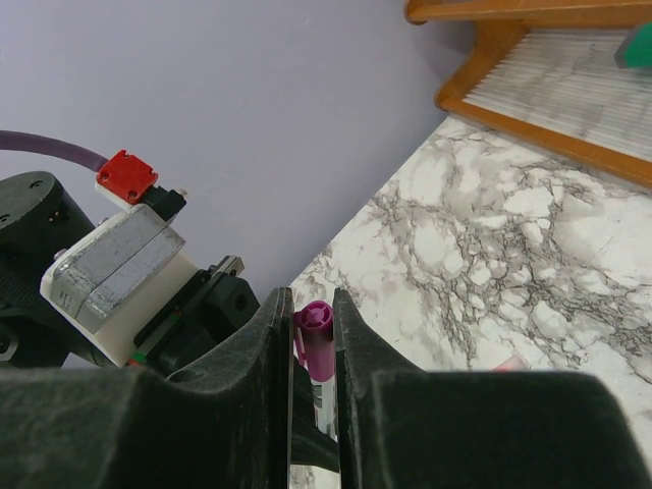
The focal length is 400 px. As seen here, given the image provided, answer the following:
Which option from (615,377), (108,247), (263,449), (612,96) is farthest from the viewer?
(612,96)

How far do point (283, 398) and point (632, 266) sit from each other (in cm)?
33.8

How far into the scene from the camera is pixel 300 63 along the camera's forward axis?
60.0 centimetres

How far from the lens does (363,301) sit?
0.538m

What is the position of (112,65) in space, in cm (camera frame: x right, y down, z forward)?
(-29.4, -24.6, 53.5)

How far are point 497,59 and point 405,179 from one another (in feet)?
0.783

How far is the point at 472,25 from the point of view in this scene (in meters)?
0.643

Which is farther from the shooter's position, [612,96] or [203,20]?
[203,20]

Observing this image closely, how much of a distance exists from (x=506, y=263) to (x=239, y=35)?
47.0cm

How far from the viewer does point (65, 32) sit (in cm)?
50.4

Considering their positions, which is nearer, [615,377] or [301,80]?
[615,377]

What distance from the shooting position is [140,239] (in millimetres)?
145

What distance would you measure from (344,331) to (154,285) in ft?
0.375

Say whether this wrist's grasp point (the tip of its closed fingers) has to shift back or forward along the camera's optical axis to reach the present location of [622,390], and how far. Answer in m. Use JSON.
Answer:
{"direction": "forward", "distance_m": 0.128}

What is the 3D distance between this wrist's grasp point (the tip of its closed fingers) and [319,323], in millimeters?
16

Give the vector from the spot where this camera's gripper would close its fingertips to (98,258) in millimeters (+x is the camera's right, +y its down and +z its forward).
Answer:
(-73, -16, -14)

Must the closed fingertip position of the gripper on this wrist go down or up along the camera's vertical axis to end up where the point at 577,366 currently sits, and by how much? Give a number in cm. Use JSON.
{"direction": "down", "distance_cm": 7.3}

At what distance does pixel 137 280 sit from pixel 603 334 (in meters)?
0.330

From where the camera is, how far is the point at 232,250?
699 millimetres

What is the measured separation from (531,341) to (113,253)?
33.3 centimetres

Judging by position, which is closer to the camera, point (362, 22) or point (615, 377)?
point (615, 377)

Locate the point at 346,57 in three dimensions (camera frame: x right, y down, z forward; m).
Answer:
(0.028, -0.294, 0.615)

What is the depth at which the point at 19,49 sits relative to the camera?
497mm

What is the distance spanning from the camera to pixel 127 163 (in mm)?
166

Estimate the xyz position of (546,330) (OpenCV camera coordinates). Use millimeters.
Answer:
(186, 71, 339)

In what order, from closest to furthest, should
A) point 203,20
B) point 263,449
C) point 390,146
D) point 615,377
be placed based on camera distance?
point 263,449 → point 615,377 → point 203,20 → point 390,146

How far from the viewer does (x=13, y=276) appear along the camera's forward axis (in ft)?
0.623
